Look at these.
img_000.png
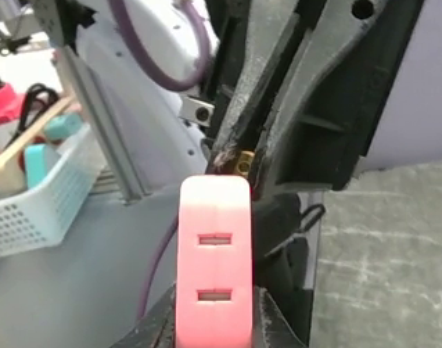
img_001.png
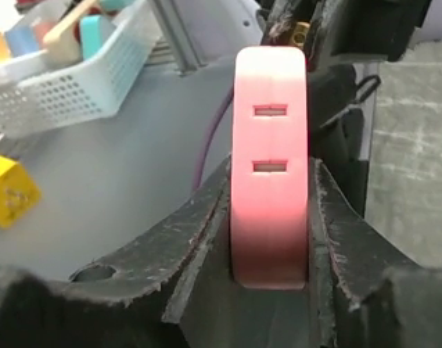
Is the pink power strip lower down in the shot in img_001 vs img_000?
no

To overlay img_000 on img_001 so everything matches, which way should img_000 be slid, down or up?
up

